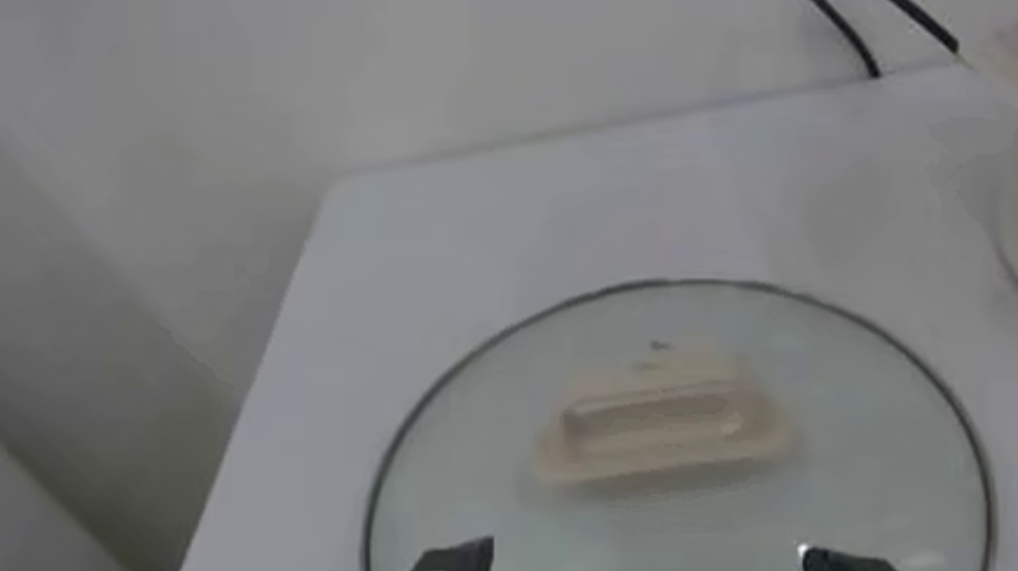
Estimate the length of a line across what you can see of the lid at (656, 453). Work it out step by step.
Actual size: about 27.5 cm
Opposite edges: (389, 453), (979, 453)
Apparent size = 979 - 389 = 590 px
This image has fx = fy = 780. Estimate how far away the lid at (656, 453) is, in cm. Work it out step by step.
Depth = focal length * actual size / apparent size = 780 * 27.5 / 590 = 36.4 cm
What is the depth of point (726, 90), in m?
0.60
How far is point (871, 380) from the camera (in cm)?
36.8
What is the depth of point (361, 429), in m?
0.41
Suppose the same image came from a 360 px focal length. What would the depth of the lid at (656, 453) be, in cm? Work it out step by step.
Depth = focal length * actual size / apparent size = 360 * 27.5 / 590 = 16.8 cm
